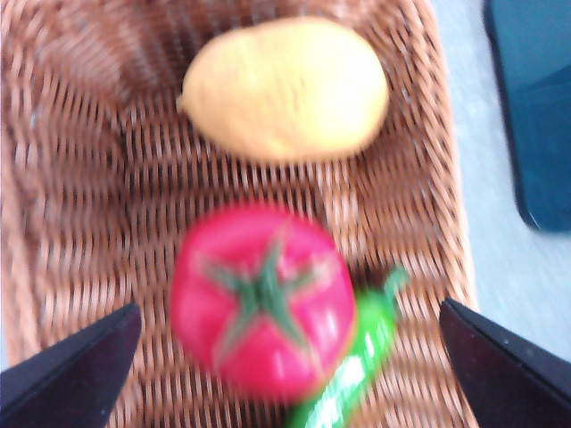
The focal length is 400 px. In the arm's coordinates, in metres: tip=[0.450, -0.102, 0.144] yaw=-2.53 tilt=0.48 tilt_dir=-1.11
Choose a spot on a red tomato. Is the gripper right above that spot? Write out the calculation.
Red tomato: pixel (262, 299)
Spot straight below the gripper: (288, 301)
Error right in the image ≈ -0.009 m
Error up in the image ≈ 0.001 m
Image right, in the arm's axes = (cos(yaw), sin(yaw)) = (cos(-2.53), sin(-2.53)) = (-0.819, -0.574)
Image up, in the arm's axes = (-sin(yaw), cos(yaw)) = (0.574, -0.819)
Move = error right · image right + error up · image up = -0.009 · (-0.819, -0.574) + 0.001 · (0.574, -0.819) = (0.008, 0.004) m
New position = tip + move = (0.450, -0.102) + (0.008, 0.004) = (0.458, -0.098) m
Distance to move = √(0.008² + 0.004²) = 0.009 m
Lined up (within 0.02 m)? 0.009 < 0.02, so yes
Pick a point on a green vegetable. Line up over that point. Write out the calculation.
Green vegetable: pixel (330, 409)
Spot straight below the gripper: (288, 301)
Error right in the image ≈ 0.023 m
Error up in the image ≈ -0.056 m
Image right, in the arm's axes = (cos(yaw), sin(yaw)) = (cos(-2.53), sin(-2.53)) = (-0.819, -0.574)
Image up, in the arm's axes = (-sin(yaw), cos(yaw)) = (0.574, -0.819)
Move = error right · image right + error up · image up = 0.023 · (-0.819, -0.574) + (-0.056) · (0.574, -0.819) = (-0.051, 0.033) m
New position = tip + move = (0.450, -0.102) + (-0.051, 0.033) = (0.399, -0.069) m
Distance to move = √((-0.051)² + 0.033²) = 0.061 m
Lined up to begin with (within 0.02 m)? 0.061 ≥ 0.02, so no
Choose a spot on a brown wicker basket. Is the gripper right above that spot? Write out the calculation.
Brown wicker basket: pixel (110, 173)
Spot straight below the gripper: (288, 301)
Error right in the image ≈ -0.089 m
Error up in the image ≈ 0.063 m
Image right, in the arm's axes = (cos(yaw), sin(yaw)) = (cos(-2.53), sin(-2.53)) = (-0.819, -0.574)
Image up, in the arm's axes = (-sin(yaw), cos(yaw)) = (0.574, -0.819)
Move = error right · image right + error up · image up = -0.089 · (-0.819, -0.574) + 0.063 · (0.574, -0.819) = (0.109, -0.001) m
New position = tip + move = (0.450, -0.102) + (0.109, -0.001) = (0.559, -0.103) m
Distance to move = √(0.109² + (-0.001)²) = 0.109 m
Lined up (within 0.02 m)? 0.109 ≥ 0.02, so no
